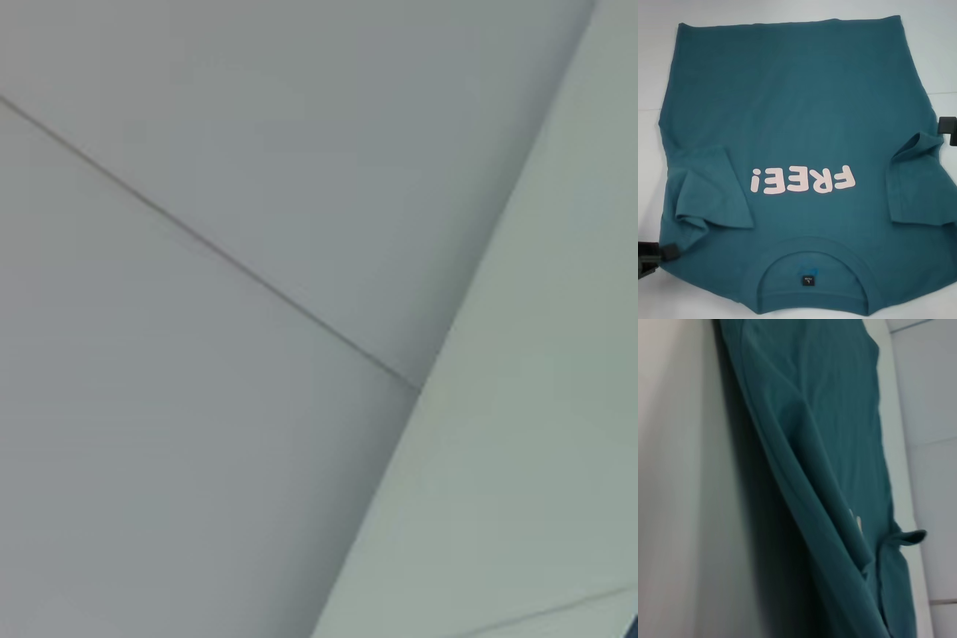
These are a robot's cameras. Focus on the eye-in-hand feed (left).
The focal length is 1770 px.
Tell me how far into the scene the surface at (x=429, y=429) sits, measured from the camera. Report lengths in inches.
Roughly 41.4 in.
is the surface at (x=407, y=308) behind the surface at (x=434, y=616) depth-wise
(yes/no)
Yes.
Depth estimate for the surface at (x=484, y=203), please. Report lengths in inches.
Roughly 46.9 in.
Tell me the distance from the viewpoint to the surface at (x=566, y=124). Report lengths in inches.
Roughly 46.2 in.
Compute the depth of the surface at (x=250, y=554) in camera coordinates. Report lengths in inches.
Roughly 41.7 in.
